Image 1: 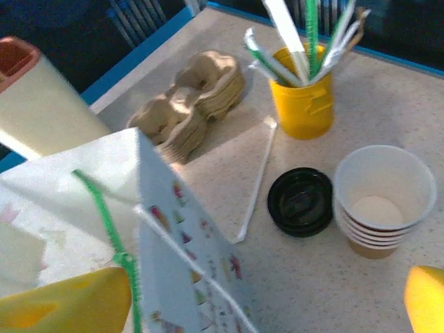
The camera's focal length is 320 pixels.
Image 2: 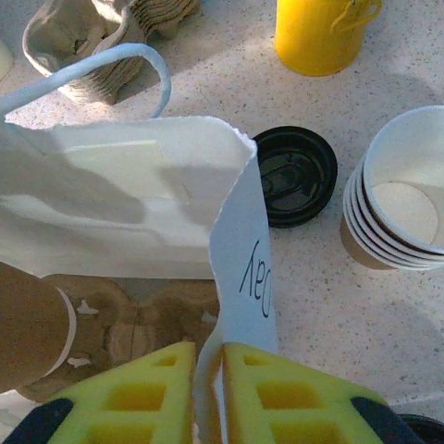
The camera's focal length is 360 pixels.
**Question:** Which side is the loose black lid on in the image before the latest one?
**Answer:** right

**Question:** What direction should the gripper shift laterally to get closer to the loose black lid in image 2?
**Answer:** right

